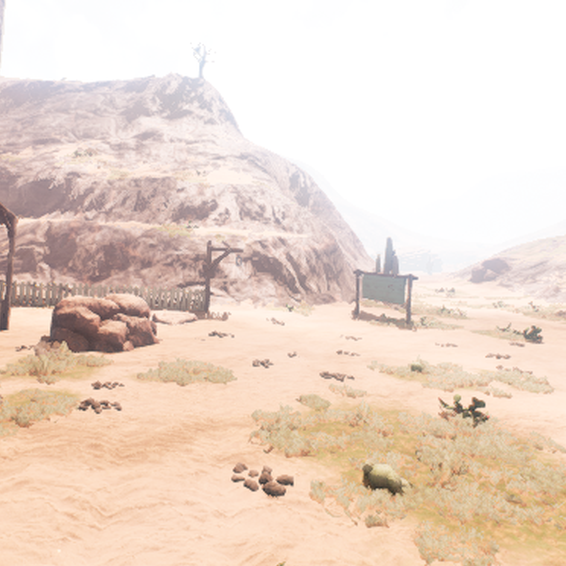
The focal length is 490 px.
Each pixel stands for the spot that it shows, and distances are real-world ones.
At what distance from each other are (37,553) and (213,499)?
2.08 m

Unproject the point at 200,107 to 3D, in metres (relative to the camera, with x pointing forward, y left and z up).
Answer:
(47.62, 8.65, 18.17)

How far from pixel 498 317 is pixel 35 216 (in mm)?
27589

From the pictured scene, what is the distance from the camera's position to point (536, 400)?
38.6 feet

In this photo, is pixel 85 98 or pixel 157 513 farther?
pixel 85 98

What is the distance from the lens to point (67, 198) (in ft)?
95.0

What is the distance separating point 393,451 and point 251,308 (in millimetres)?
14795

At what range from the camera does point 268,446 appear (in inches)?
314

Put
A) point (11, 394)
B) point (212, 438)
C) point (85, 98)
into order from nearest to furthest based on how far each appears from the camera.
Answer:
point (212, 438) → point (11, 394) → point (85, 98)

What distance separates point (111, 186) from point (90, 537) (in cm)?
2666

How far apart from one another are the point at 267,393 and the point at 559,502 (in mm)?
5392

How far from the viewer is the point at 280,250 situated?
26400 mm

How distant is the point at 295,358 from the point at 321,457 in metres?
6.13

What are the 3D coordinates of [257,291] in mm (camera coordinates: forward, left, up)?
(23658, 1325, -266)

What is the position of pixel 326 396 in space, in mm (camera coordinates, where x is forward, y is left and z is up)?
(10837, -858, -2331)

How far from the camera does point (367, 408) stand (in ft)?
31.0

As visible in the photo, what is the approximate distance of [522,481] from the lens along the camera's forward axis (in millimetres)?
7678

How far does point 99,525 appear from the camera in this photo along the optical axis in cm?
554

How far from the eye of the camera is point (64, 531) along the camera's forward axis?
538 cm

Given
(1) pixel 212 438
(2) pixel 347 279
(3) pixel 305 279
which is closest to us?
(1) pixel 212 438

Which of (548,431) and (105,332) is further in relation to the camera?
(105,332)

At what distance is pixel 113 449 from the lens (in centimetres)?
723

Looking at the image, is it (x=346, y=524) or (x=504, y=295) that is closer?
(x=346, y=524)
